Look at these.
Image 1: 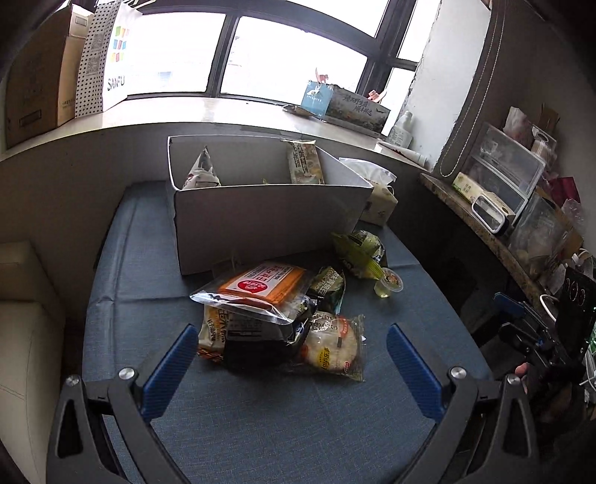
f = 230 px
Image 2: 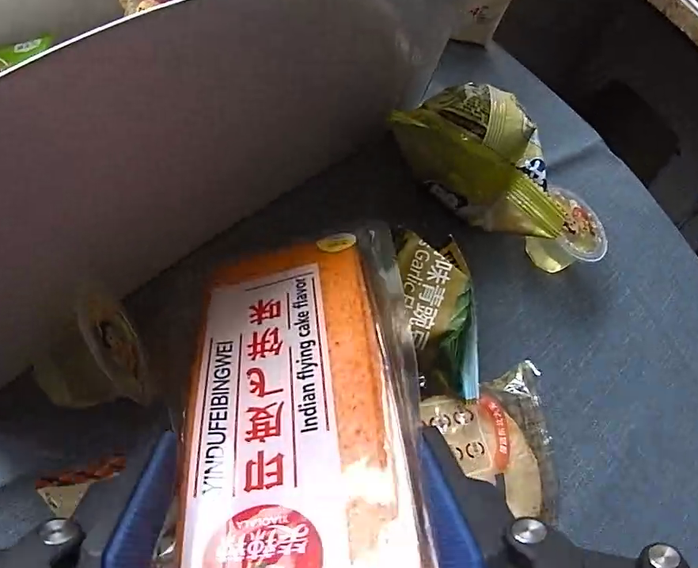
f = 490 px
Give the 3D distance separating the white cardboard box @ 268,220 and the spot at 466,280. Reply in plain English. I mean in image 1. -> The distance separating the white cardboard box @ 268,220 and the spot at 466,280 is roughly 132.3 cm.
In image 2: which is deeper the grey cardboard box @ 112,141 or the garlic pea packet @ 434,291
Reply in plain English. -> Between the garlic pea packet @ 434,291 and the grey cardboard box @ 112,141, the one that lies farther from the camera is the garlic pea packet.
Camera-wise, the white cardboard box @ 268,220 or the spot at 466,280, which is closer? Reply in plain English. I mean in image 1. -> In the depth comparison of the white cardboard box @ 268,220 and the spot at 466,280, the closer one is the white cardboard box @ 268,220.
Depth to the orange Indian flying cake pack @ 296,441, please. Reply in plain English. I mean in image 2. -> The depth of the orange Indian flying cake pack @ 296,441 is 11.5 cm.
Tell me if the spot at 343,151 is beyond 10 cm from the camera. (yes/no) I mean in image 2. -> yes
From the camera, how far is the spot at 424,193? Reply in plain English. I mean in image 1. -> The distance from the camera to the spot at 424,193 is 76.1 cm.
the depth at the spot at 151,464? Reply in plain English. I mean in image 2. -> The estimated depth of the spot at 151,464 from the camera is 9.5 cm.
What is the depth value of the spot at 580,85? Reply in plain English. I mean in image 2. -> The distance between the lens and the spot at 580,85 is 116.7 cm.
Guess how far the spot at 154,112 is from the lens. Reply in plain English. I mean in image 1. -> The estimated depth of the spot at 154,112 from the camera is 40.0 cm.
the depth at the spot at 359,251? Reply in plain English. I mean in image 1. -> The camera is separated from the spot at 359,251 by 32.4 cm.
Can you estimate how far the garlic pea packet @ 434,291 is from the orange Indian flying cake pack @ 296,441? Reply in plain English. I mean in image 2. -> The segment joining the orange Indian flying cake pack @ 296,441 and the garlic pea packet @ 434,291 has a length of 9.0 cm.
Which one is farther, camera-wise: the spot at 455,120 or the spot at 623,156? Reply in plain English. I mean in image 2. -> Of the spot at 455,120 and the spot at 623,156, the one with the larger depth is the spot at 623,156.
